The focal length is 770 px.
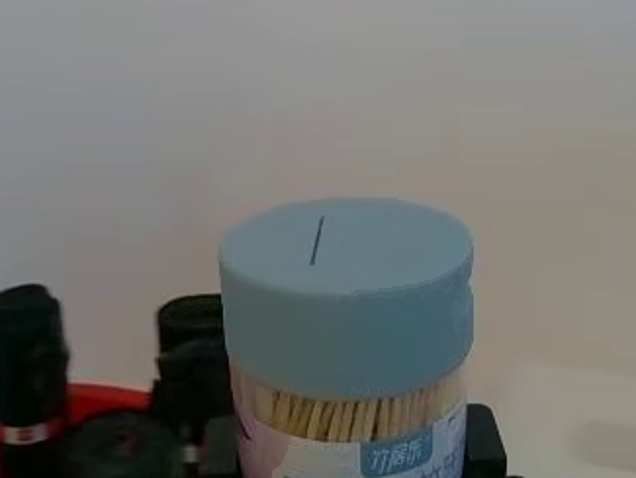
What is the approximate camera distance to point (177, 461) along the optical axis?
293 millimetres

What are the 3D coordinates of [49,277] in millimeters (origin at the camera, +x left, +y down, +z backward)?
(200, 28, -582)

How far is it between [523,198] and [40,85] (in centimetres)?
33.2

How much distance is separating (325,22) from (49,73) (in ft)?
0.64

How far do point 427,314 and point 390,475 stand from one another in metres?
0.03

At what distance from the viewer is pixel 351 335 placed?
0.12 meters

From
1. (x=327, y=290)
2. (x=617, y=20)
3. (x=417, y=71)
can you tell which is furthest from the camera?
(x=417, y=71)

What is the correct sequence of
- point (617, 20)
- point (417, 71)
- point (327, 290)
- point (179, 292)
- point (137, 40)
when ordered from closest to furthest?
point (327, 290) → point (617, 20) → point (417, 71) → point (137, 40) → point (179, 292)

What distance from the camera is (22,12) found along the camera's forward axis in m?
0.51

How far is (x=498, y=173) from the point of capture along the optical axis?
0.48m

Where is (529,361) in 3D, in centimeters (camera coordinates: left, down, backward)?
(-14.4, 8.3, -52.5)

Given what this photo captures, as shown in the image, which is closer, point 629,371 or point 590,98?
point 590,98

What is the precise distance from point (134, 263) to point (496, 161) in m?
0.27

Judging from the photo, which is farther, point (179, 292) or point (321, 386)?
point (179, 292)

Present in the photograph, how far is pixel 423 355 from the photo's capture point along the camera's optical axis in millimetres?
122

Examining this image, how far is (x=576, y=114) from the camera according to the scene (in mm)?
459

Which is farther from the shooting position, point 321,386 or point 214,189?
point 214,189

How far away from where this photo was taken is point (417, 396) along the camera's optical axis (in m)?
0.12

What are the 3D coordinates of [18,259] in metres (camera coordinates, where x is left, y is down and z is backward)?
(0.224, 0.015, -0.582)

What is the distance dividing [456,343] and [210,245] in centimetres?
42.8

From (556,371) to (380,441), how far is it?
34.5 centimetres

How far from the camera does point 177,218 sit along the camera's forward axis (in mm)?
541

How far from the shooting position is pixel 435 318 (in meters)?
0.12
